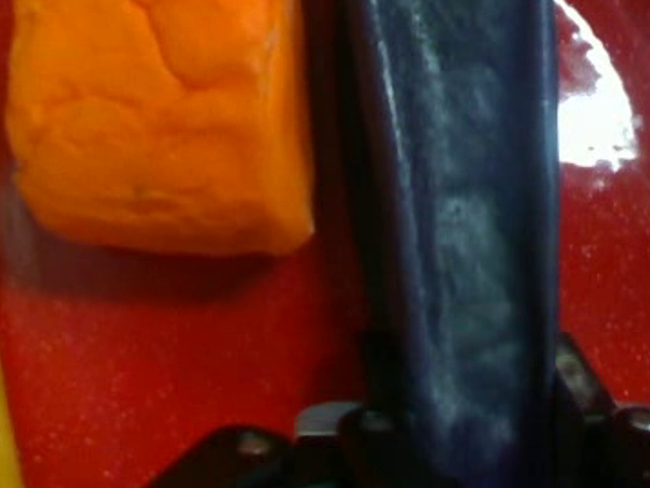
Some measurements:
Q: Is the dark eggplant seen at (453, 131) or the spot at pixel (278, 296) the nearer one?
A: The dark eggplant seen at (453, 131).
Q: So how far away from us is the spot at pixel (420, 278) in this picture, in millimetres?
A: Roughly 162 mm.
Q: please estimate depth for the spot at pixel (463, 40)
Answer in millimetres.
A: Roughly 160 mm.
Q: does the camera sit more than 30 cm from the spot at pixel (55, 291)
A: No.
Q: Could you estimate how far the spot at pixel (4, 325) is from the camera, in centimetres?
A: Roughly 22.2 cm.
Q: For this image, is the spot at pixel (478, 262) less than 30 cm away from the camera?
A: Yes.
